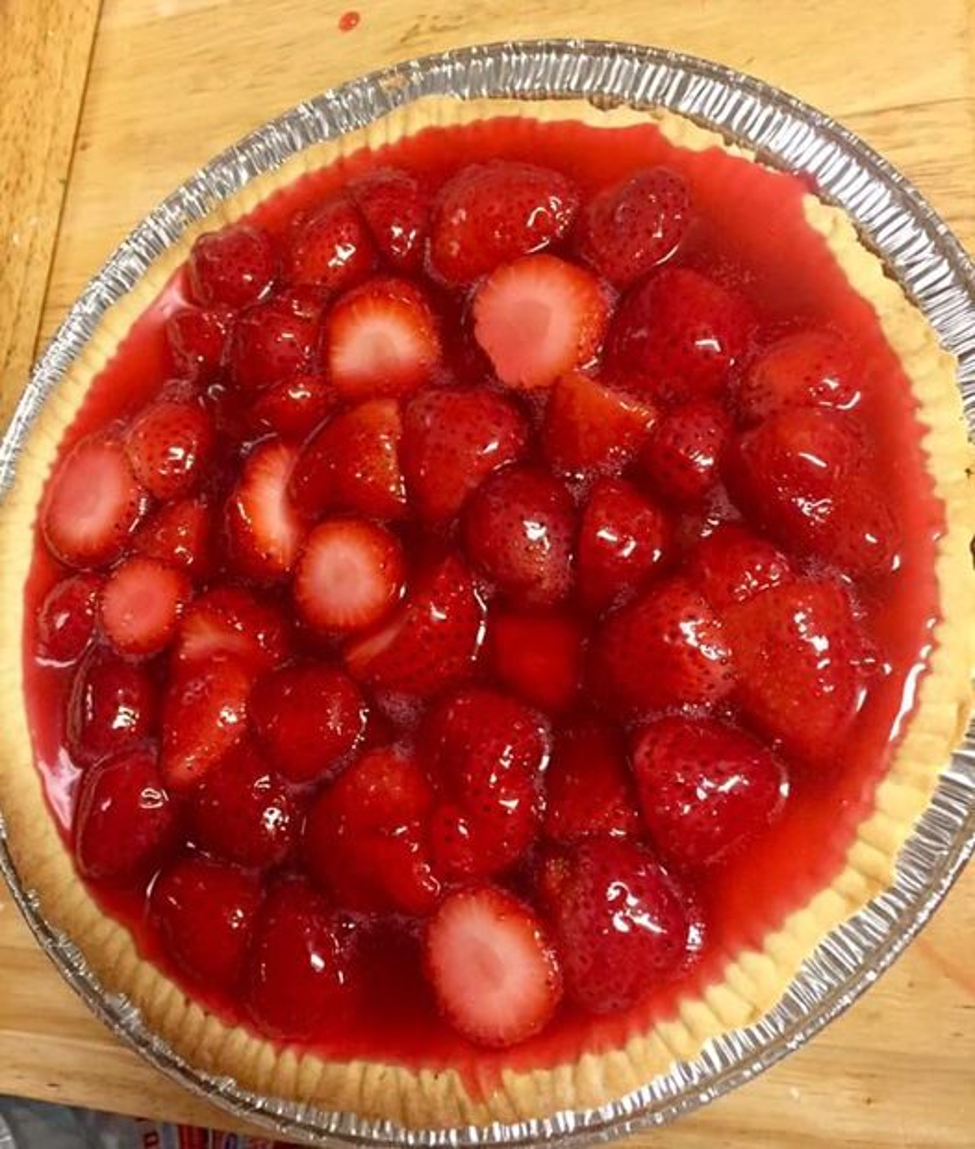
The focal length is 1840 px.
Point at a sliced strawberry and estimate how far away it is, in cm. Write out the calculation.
Pixel: (797, 666)
Edges: (783, 584), (816, 764)
Apparent size = sqrt((816 - 783)**2 + (764 - 584)**2) = 183 px
True size ~ 4.0 cm
Depth = focal length * true size / apparent size = 1840 * 4.0 / 183 = 40.2 cm
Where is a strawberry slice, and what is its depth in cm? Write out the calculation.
Pixel: (492, 966)
Edges: (460, 890), (521, 1040)
Apparent size = sqrt((521 - 460)**2 + (1040 - 890)**2) = 162 px
True size ~ 3.7 cm
Depth = focal length * true size / apparent size = 1840 * 3.7 / 162 = 42.0 cm
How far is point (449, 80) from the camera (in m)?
0.511
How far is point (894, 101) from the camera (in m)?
0.491
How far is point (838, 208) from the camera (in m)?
0.464
